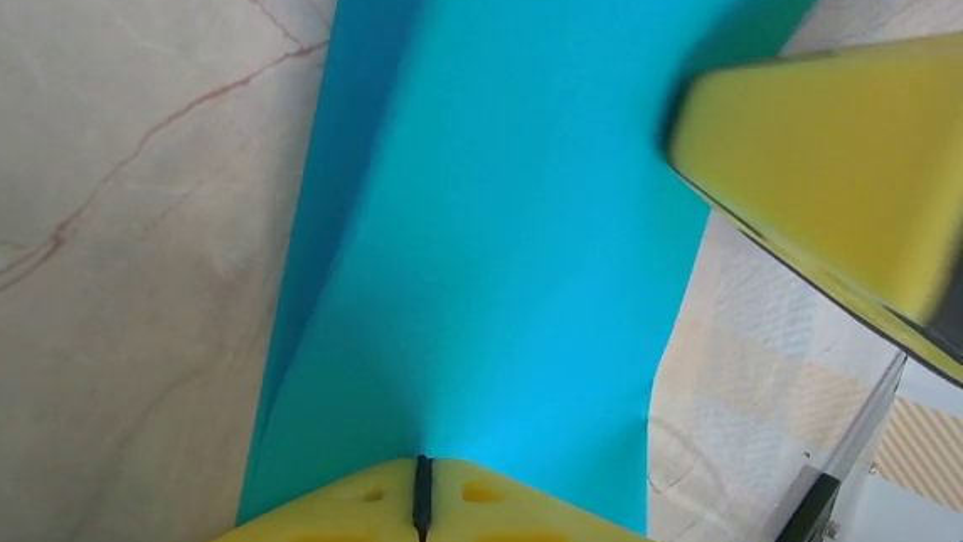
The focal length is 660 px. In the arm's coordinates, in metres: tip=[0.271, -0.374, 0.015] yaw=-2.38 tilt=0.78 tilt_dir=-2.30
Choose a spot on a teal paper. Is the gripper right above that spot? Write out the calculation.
Teal paper: pixel (497, 234)
Going straight down, the gripper lands at: (406, 486)
Offset right in the image ≈ 0.016 m
Offset up in the image ≈ 0.034 m
Image right, in the arm's axes = (cos(yaw), sin(yaw)) = (cos(-2.38), sin(-2.38)) = (-0.724, -0.690)
Image up, in the arm's axes = (-sin(yaw), cos(yaw)) = (0.690, -0.724)
Move = offset right × image right + offset up × image up = 0.016 × (-0.724, -0.690) + 0.034 × (0.690, -0.724) = (0.012, -0.036) m
Target = tip + move = (0.271, -0.374) + (0.012, -0.036) = (0.283, -0.410) m
Distance to move = √(0.012² + (-0.036)²) = 0.038 m
Lined up (within 0.02 m)? 0.038 ≥ 0.02, so no
